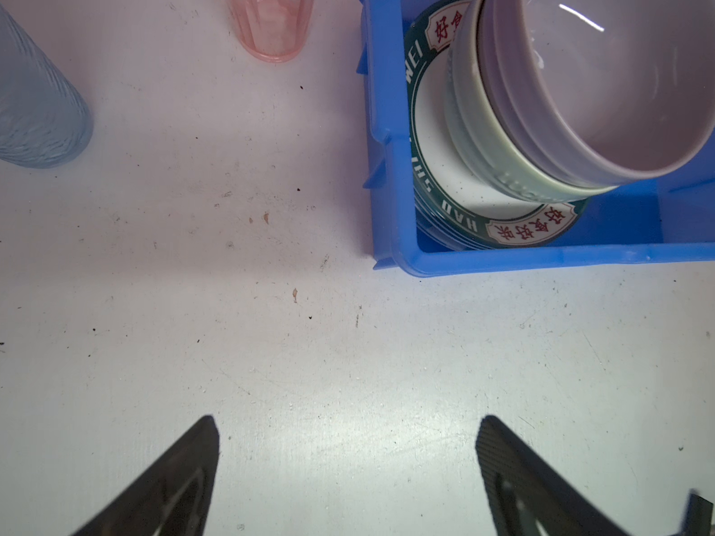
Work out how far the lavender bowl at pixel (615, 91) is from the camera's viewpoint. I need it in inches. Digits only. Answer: 8.7
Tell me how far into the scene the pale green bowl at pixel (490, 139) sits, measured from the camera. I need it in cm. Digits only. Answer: 18.6
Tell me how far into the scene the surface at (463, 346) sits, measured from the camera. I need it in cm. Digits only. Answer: 28.1
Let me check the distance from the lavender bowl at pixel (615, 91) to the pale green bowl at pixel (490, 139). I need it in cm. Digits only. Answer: 11.8
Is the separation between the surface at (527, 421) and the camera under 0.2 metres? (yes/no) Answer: no
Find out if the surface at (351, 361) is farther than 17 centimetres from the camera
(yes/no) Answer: yes
